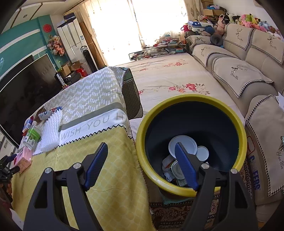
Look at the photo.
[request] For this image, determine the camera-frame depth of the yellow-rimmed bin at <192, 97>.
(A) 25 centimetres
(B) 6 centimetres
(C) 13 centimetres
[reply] A
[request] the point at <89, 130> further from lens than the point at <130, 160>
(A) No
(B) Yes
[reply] B
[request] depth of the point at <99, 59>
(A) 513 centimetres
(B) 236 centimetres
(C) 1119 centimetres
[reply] B
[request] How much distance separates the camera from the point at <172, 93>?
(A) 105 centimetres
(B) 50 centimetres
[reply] A
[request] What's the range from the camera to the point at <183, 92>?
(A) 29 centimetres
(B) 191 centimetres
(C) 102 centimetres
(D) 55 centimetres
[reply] C
